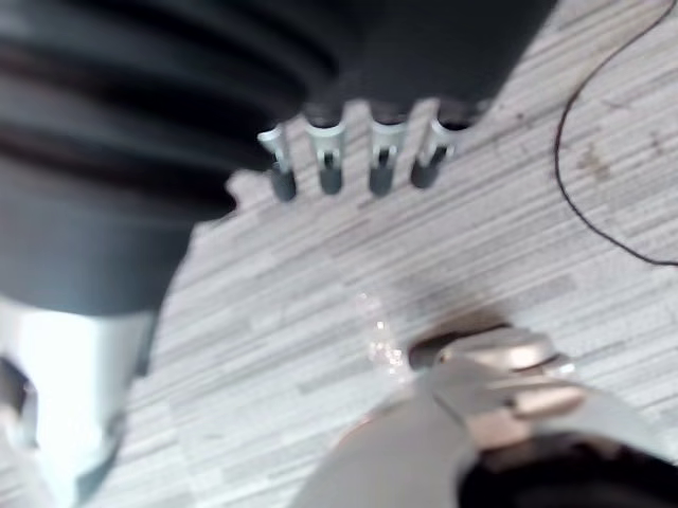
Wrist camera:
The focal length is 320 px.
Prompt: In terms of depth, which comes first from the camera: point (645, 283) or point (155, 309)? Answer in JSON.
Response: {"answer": "point (155, 309)"}

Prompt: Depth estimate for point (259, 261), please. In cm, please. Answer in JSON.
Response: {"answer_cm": 69.3}

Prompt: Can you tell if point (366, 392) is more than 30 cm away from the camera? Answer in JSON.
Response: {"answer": true}

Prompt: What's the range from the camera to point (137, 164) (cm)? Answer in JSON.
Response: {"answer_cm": 9.0}

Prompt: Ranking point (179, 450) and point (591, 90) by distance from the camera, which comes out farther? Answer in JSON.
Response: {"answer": "point (179, 450)"}

